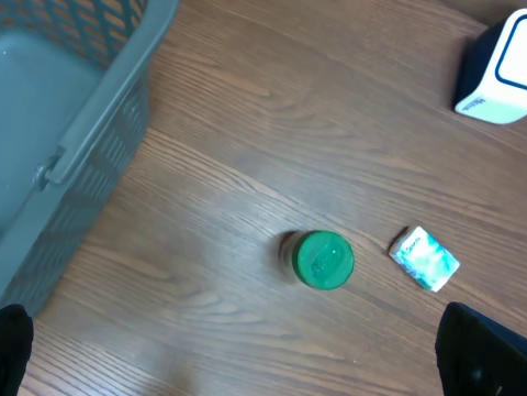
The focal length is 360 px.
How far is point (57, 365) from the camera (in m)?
0.439
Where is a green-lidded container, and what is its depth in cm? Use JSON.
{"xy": [315, 251], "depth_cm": 39.4}
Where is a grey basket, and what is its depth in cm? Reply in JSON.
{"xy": [10, 77], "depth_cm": 46.9}
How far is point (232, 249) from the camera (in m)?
0.471
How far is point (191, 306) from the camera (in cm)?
46.0
